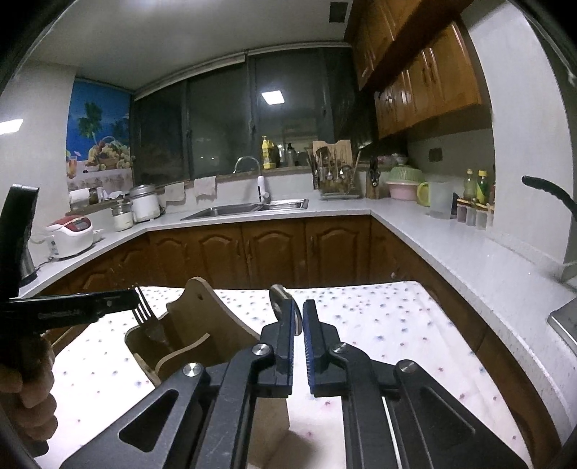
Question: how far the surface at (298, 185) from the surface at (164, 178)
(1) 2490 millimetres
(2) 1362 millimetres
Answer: 2

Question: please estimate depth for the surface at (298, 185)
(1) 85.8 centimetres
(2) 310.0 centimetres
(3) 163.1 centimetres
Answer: 3

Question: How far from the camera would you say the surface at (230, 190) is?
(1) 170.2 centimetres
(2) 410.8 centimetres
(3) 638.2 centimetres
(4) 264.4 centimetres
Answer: 1

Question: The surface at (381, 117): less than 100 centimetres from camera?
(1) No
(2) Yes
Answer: 1

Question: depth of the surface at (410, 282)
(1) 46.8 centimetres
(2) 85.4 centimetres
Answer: 1

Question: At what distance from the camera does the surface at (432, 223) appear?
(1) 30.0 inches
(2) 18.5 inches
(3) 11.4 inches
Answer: 1

